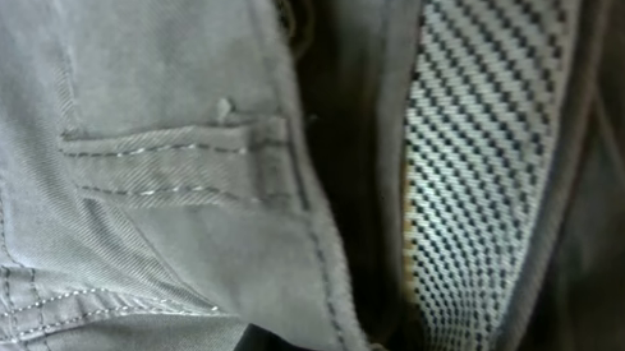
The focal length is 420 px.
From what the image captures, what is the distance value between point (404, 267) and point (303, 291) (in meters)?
0.017

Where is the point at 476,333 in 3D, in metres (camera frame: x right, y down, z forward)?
(0.026, 0.026, 0.069)

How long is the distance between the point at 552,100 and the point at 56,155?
0.094 m

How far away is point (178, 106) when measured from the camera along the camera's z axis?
0.073m

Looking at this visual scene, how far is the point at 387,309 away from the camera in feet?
0.242

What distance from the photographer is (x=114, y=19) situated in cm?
7.4

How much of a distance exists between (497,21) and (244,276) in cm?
5.6

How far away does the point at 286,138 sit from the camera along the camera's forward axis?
0.215 feet

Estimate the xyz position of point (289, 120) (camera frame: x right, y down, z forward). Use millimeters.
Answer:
(-4, -9, 65)

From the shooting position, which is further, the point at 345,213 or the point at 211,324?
the point at 211,324

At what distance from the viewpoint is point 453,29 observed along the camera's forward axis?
0.055 m

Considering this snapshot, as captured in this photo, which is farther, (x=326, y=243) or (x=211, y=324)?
(x=211, y=324)

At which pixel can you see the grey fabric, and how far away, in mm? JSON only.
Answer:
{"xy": [155, 70], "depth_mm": 73}

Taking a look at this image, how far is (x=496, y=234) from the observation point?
0.064m

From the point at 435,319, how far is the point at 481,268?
0.012 metres

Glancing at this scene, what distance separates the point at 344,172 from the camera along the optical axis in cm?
6.9

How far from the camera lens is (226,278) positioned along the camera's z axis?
0.078 m

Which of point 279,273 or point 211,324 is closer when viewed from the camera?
point 279,273
